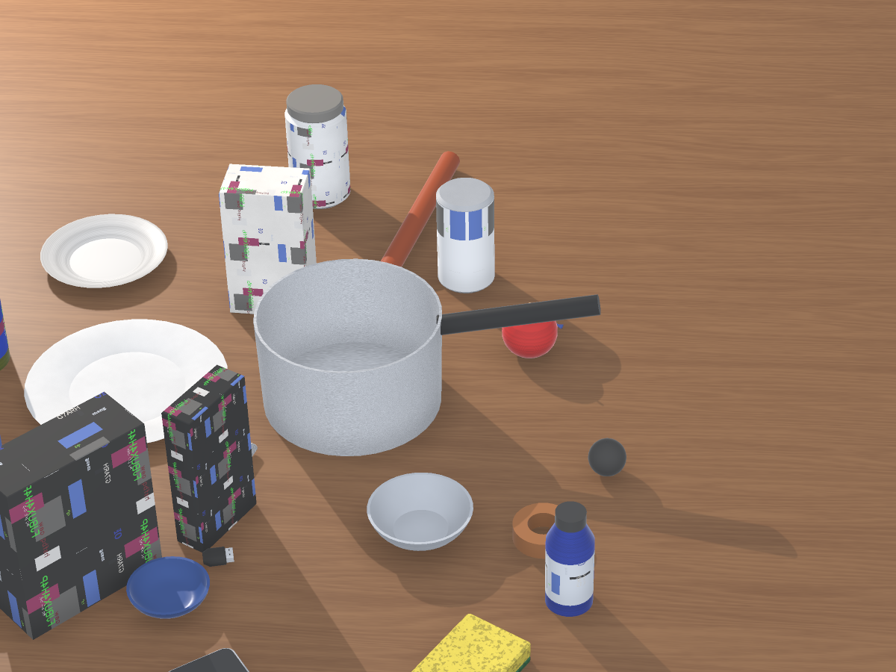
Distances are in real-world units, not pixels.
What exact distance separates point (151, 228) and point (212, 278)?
11.6 centimetres

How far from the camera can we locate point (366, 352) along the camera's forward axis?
248.9 centimetres

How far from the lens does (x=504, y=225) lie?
8.816 feet

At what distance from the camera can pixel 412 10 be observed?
310.3 centimetres

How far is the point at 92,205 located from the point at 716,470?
0.88m

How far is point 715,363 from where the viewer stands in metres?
2.47

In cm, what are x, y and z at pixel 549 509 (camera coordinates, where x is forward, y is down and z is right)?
(225.7, 17.6, 10.2)

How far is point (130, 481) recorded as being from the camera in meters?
2.14

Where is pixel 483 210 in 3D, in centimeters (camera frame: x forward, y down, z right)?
(251.2, -14.2, 4.0)

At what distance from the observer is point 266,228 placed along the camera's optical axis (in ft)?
8.13

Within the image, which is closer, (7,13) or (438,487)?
(438,487)

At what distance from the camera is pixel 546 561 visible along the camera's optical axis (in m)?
2.14

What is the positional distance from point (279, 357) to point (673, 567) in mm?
458

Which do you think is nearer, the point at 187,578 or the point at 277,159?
the point at 187,578

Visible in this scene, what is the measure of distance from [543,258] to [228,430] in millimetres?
571

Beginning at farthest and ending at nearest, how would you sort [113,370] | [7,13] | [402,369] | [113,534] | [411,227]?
1. [7,13]
2. [411,227]
3. [113,370]
4. [402,369]
5. [113,534]

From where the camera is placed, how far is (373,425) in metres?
2.33
